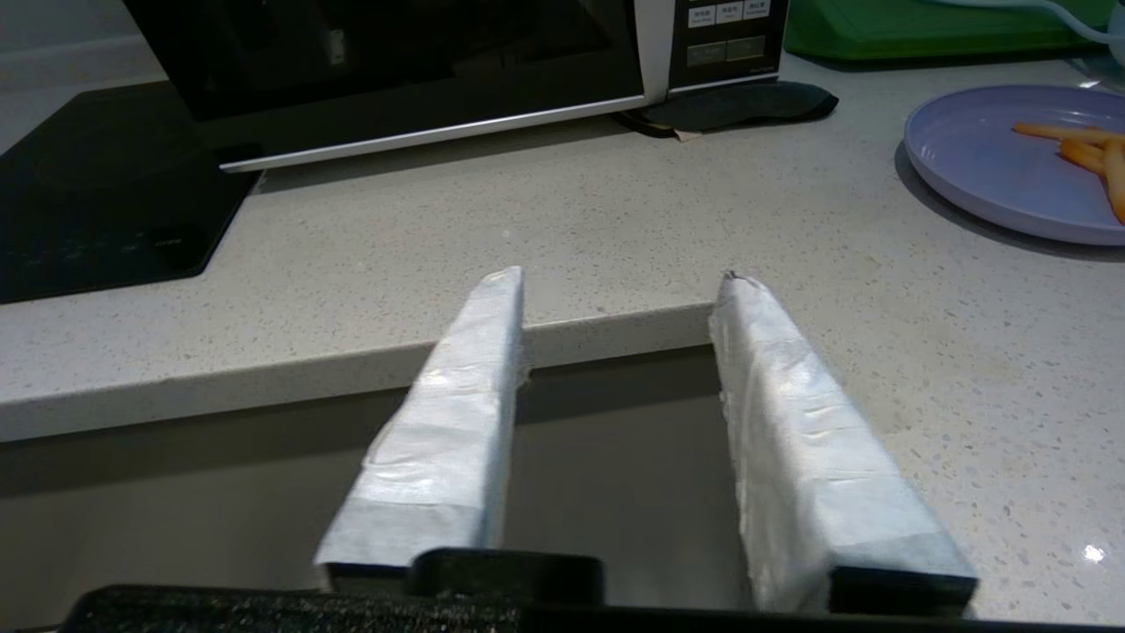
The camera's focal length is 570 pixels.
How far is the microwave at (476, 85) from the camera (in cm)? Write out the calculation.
Physical size ≈ 43.2 cm
Endpoints: (174, 85), (719, 85)
Size in the image = 719 − 174 = 545 px
Distance = focal length × physical size ÷ size in the image = 570 × 43.2 ÷ 545 = 45.2 cm
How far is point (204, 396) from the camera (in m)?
0.37
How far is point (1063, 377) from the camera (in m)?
0.28
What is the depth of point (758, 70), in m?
0.48
